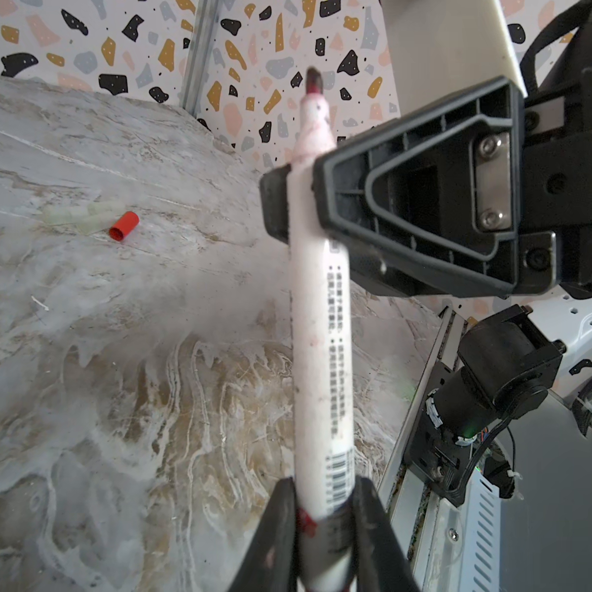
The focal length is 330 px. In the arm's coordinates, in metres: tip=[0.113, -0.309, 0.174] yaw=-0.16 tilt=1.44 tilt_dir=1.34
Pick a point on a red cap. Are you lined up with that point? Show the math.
Red cap: at (123, 227)
Spot straight below the gripper: (327, 504)
Offset right in the image ≈ -0.172 m
Offset up in the image ≈ 0.298 m
Image right, in the arm's axes = (cos(yaw), sin(yaw)) = (cos(-0.16), sin(-0.16)) = (0.987, -0.159)
Image up, in the arm's axes = (-sin(yaw), cos(yaw)) = (0.159, 0.987)
Move = offset right · image right + offset up · image up = -0.172 · (0.987, -0.159) + 0.298 · (0.159, 0.987) = (-0.122, 0.321) m
New position = tip + move = (0.113, -0.309) + (-0.122, 0.321) = (-0.009, 0.012) m
Length of the move = √((-0.122)² + 0.321²) = 0.343 m
Lined up (within 0.02 m)? 0.343 ≥ 0.02, so no
